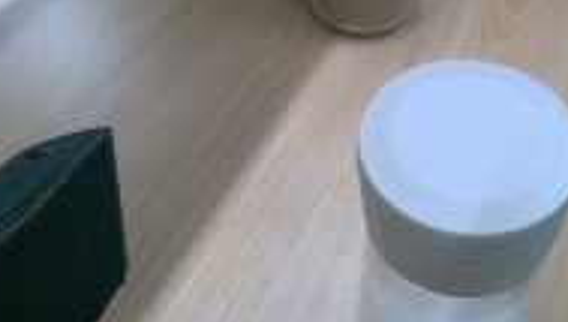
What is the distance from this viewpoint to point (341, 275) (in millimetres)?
322

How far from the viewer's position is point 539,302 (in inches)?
11.78

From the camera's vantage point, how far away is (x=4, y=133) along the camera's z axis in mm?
411

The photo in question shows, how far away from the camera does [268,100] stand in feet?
1.317

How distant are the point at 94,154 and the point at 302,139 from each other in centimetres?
29.3

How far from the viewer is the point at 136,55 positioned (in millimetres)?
441

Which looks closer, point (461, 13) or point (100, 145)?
point (100, 145)

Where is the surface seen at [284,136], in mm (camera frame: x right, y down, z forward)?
(1, -14, 381)

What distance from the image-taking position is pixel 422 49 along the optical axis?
412 mm

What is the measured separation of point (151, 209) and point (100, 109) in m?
0.088

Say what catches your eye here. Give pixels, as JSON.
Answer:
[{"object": "white-grain shaker", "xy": [470, 248]}]

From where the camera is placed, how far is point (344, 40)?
1.401 feet

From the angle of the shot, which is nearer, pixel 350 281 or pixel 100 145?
pixel 100 145

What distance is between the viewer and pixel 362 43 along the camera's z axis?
1.389ft

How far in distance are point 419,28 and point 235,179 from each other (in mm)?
162

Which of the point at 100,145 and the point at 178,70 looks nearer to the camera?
the point at 100,145

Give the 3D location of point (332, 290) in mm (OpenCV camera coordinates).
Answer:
(24, 62, 318)

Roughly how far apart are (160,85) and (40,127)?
7.5 centimetres
